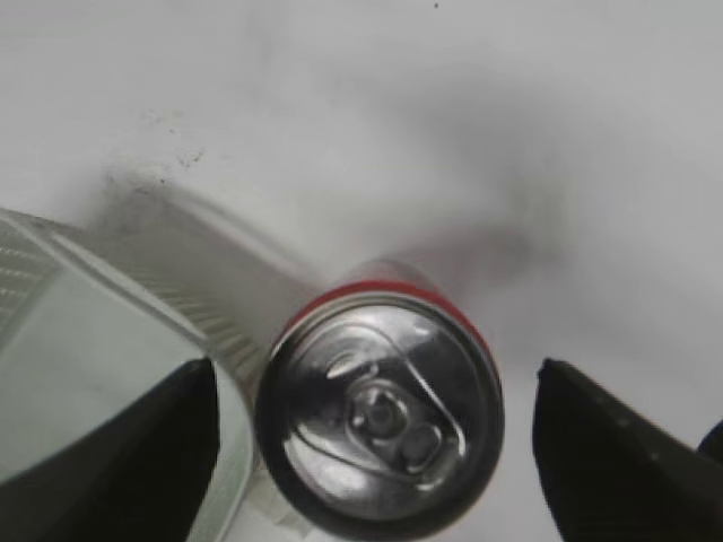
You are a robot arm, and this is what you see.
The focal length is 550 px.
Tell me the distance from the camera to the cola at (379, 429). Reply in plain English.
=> I'd say 10.8 cm.
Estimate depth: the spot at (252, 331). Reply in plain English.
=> Depth: 24.0 cm.
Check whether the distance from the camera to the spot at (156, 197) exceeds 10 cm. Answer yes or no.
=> yes
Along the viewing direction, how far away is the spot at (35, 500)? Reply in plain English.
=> Depth: 6.9 cm.
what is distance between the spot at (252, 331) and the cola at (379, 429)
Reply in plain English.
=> Close to 14.1 cm.
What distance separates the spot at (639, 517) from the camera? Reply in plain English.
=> The spot at (639, 517) sits about 7.8 cm away.
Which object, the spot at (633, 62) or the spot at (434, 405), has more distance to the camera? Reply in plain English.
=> I'd go with the spot at (633, 62).
